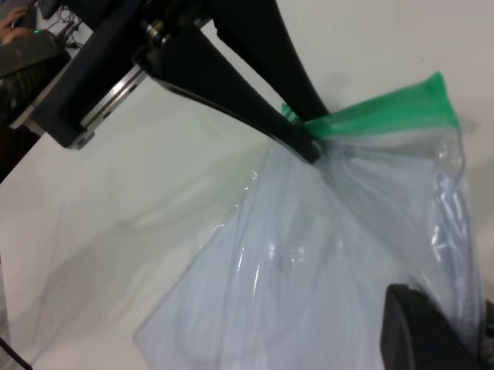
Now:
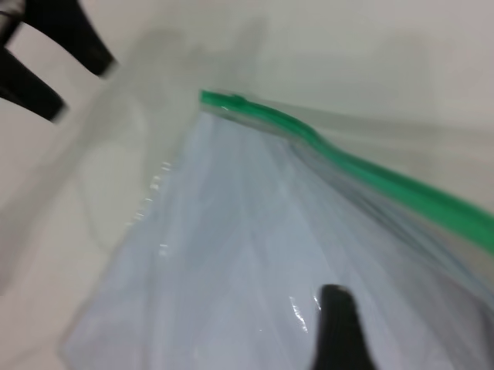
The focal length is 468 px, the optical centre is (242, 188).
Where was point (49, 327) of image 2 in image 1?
[126, 312]
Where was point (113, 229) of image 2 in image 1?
[202, 230]
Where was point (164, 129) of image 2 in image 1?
[267, 143]
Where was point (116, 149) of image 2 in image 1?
[215, 155]
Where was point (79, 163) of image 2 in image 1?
[176, 161]
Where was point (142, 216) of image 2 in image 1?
[233, 224]
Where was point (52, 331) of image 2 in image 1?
[128, 316]
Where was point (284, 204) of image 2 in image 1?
[388, 239]
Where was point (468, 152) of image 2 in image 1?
out of view
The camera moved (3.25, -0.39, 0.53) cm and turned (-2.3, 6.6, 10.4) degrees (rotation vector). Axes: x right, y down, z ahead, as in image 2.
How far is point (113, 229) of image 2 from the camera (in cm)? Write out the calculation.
Same point in image 1: (202, 230)
Lens distortion: small
With the camera's turn undone = (202, 230) rotated by (2.3, -6.6, -10.4) degrees = (154, 223)
Parallax in x = 154 − 113 = 41 px
Pixels from centre = 154 − 242 = -88 px
Depth = (focal length × move right − pixels from centre × move ahead) / parallax = (468 × 3.25 − (-88) × 0.53) / 41 = (1521 − (-46.64)) / 41 = 1567.64 / 41 = 38.2 cm
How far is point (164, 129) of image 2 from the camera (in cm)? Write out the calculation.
Same point in image 1: (267, 143)
Lens distortion: small
With the camera's turn undone = (267, 143) rotated by (2.3, -6.6, -10.4) degrees = (203, 125)
Parallax in x = 203 − 164 = 39 px
Pixels from centre = 203 − 242 = -39 px
Depth = (focal length × move right − pixels from centre × move ahead) / parallax = (468 × 3.25 − (-39) × 0.53) / 39 = (1521 − (-20.67)) / 39 = 1541.67 / 39 = 39.5 cm
